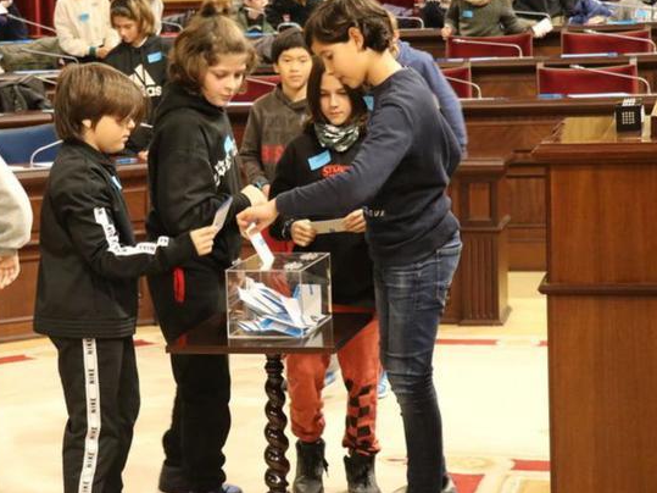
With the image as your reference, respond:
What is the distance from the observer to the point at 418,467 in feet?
12.4

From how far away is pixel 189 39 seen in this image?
12.6 ft

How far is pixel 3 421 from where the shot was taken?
544 cm

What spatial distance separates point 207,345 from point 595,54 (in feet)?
24.6

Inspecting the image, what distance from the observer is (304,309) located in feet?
11.0

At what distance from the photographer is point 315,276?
3.40m

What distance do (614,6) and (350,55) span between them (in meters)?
9.57

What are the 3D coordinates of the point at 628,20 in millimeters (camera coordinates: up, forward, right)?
(1837, 12458, 2432)

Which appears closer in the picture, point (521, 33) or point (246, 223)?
point (246, 223)

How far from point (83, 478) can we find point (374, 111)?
1.16m

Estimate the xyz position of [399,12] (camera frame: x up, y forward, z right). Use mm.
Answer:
(2306, 15028, 697)

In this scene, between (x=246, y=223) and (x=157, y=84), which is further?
(x=157, y=84)

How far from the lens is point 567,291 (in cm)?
337

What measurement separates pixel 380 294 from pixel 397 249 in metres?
0.15

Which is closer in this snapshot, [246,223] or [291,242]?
[246,223]

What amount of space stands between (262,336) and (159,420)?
2180mm

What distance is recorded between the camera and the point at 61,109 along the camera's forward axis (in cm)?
378

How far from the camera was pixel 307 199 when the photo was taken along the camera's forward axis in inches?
136

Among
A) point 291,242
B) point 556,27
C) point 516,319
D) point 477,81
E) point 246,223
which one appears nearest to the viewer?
point 246,223

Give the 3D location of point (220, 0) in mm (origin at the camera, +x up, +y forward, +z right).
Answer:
(2389, 14707, -1054)

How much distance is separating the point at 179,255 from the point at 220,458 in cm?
68

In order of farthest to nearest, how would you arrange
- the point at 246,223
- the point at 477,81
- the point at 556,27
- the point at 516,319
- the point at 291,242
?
the point at 556,27 → the point at 477,81 → the point at 516,319 → the point at 291,242 → the point at 246,223

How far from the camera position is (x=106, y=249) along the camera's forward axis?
3676 millimetres
